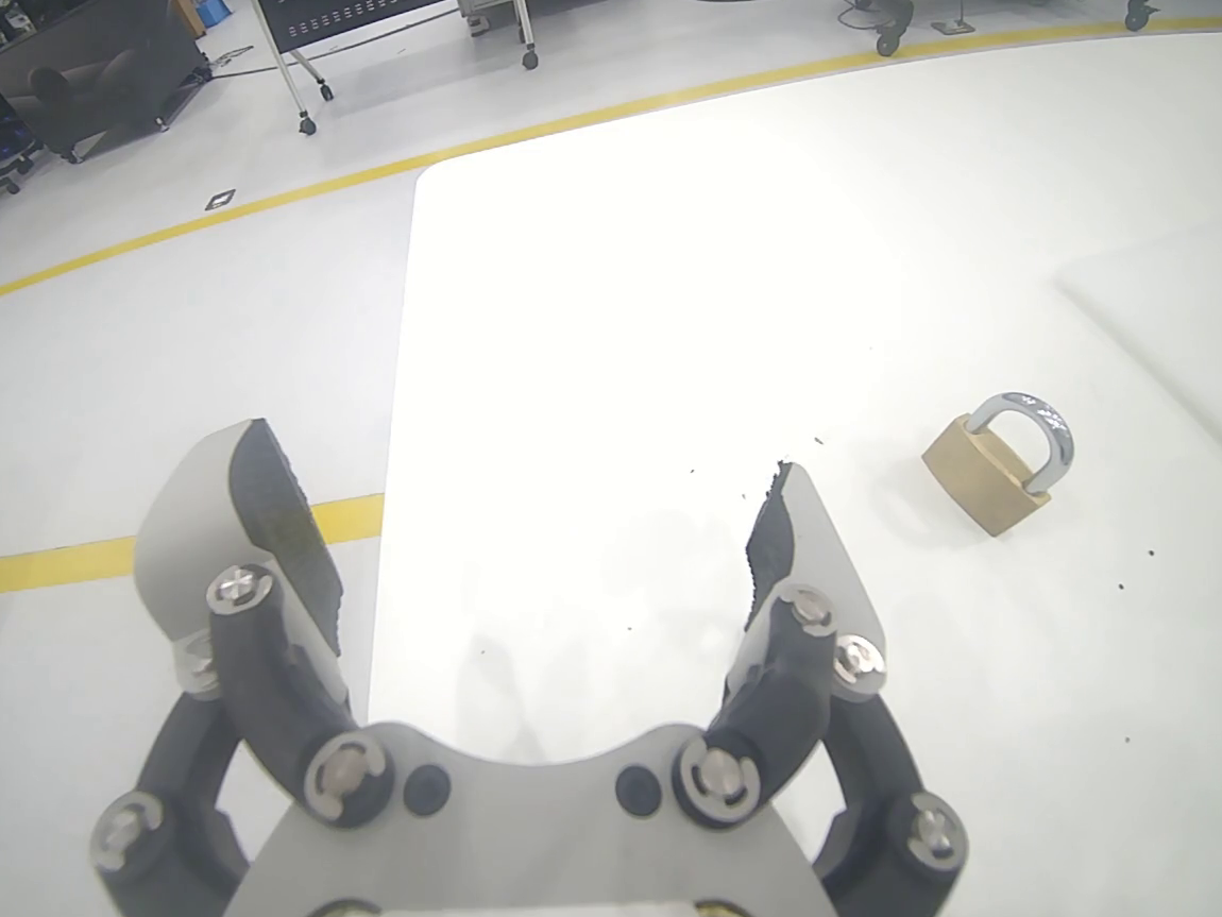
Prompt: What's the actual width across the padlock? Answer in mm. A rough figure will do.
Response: 42

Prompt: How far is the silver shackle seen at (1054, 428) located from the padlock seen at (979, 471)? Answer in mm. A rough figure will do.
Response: 39

